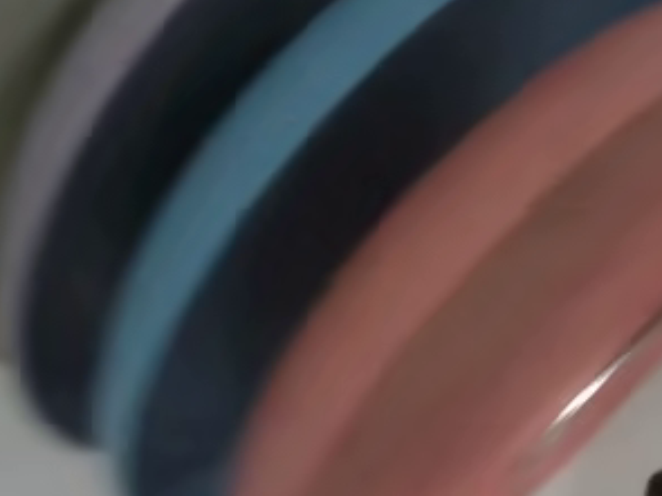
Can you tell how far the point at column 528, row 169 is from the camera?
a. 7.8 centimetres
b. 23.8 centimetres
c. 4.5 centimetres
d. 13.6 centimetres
b. 23.8 centimetres
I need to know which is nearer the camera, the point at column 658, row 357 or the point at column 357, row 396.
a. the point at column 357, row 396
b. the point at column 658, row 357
a. the point at column 357, row 396
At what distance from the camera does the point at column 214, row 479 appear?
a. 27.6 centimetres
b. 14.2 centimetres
a. 27.6 centimetres
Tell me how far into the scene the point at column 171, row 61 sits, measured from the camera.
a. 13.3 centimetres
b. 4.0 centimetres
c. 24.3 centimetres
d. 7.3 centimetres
c. 24.3 centimetres
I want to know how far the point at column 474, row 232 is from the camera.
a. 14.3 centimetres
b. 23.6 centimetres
b. 23.6 centimetres
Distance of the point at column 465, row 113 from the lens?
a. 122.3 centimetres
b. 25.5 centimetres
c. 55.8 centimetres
b. 25.5 centimetres
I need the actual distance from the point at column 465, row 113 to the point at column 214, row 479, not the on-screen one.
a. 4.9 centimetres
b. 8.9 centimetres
b. 8.9 centimetres
